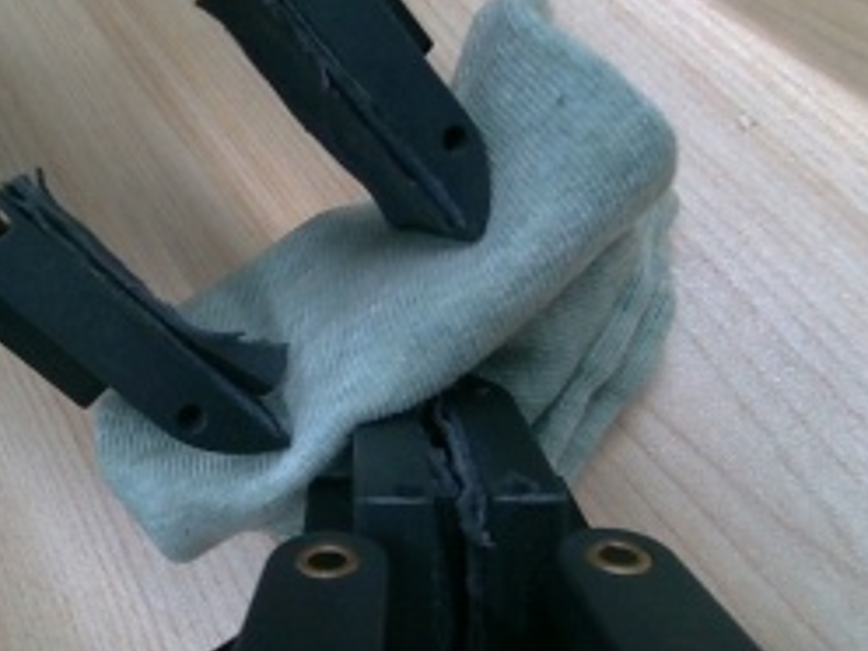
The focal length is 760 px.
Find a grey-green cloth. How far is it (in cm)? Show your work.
Position in the image: (533, 306)
Edge pixels: (235, 534), (656, 113)
Apparent size = √((656 - 235)² + (534 - 113)²) = 595 px
Physical size ≈ 6.5 cm
Depth = focal length × physical size / apparent size = 760 × 6.5 / 595 = 8.3 cm
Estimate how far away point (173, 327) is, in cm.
7.9
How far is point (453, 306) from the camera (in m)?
0.083
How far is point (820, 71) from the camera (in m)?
0.125
